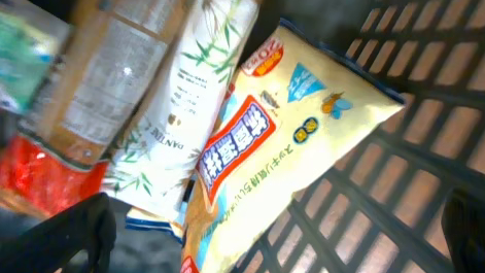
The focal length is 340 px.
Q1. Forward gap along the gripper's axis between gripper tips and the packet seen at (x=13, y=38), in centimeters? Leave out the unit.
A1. 13.0

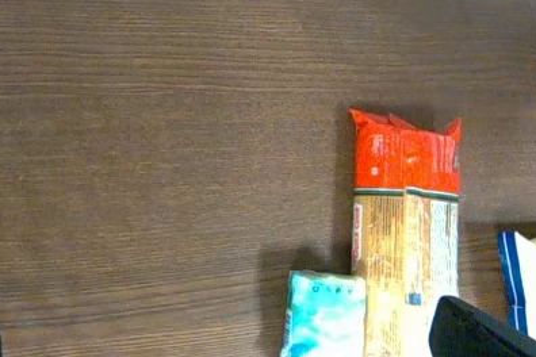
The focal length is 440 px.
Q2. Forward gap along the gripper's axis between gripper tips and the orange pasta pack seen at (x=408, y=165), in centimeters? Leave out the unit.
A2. 22.9

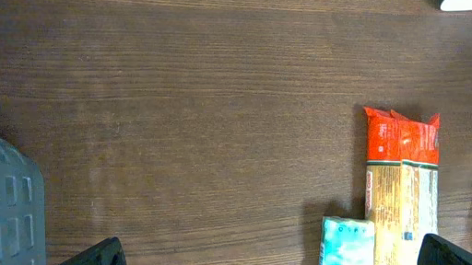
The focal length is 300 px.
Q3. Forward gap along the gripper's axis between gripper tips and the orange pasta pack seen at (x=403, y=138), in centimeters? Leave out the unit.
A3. 23.3

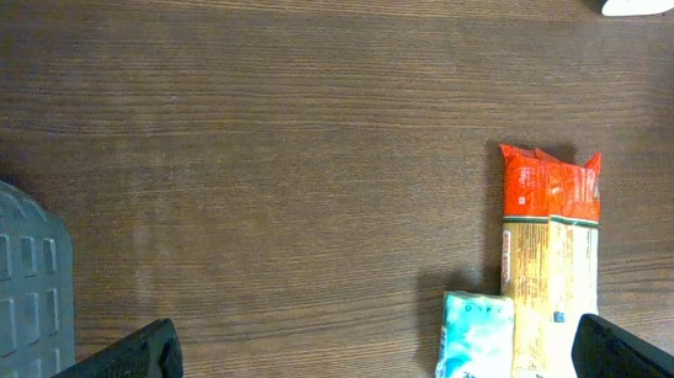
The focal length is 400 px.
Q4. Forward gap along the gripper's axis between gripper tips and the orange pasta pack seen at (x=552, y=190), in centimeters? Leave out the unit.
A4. 23.1

